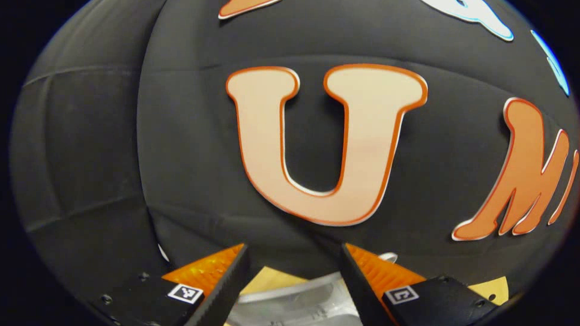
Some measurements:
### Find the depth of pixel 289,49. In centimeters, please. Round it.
29 cm

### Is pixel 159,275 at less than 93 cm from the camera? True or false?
True

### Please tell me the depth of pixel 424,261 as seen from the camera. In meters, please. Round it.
0.30 m

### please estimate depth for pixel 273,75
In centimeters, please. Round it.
31 cm

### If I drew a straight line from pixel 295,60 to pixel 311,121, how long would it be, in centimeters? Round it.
13 cm

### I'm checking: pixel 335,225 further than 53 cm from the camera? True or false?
False

